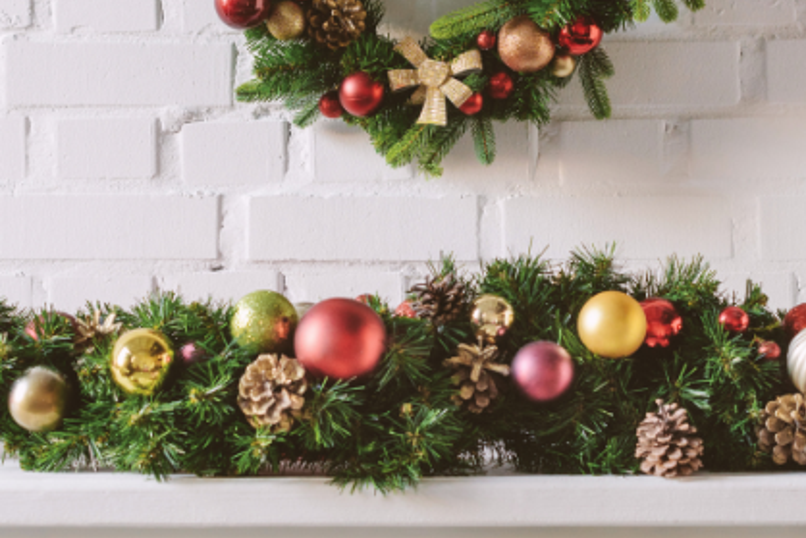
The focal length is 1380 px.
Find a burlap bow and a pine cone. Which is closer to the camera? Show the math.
Burlap bow: pixel (432, 80), depth ~ 140.7 cm
Pine cone: pixel (668, 442), depth ~ 117.6 cm
Comparison: 117.6 < 140.7
Closer: pine cone
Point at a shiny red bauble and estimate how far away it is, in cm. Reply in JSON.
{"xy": [340, 340], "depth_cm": 114.6}
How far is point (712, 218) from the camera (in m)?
1.526
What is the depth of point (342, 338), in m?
1.146
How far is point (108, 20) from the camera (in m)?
1.535
